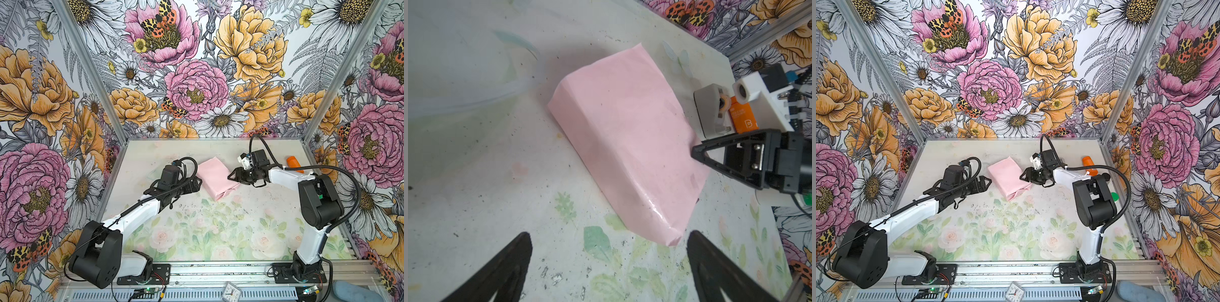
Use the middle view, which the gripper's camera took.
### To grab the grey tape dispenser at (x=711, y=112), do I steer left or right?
It's right for the grey tape dispenser at (x=711, y=112).

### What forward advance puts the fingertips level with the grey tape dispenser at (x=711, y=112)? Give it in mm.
Something like 325 millimetres.

